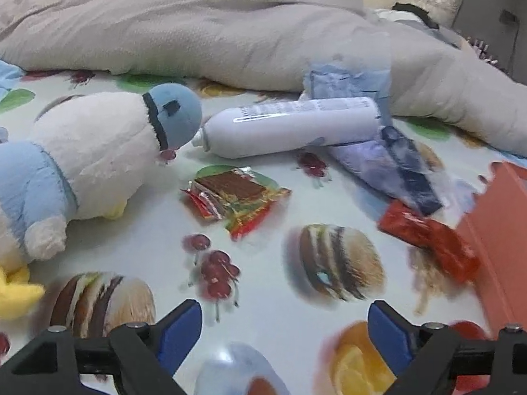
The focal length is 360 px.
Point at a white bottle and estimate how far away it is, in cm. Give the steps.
Location: (285, 126)
Endpoints: (282, 102), (289, 151)
Apparent span = √((289 − 282)² + (151 − 102)²) = 49 px
Actual span ≈ 5.8 cm
Depth = focal length × actual span / apparent span = 360 × 5.8 / 49 = 42.6 cm
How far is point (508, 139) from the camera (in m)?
0.65
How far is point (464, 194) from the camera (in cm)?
50.1
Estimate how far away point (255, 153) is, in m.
0.41
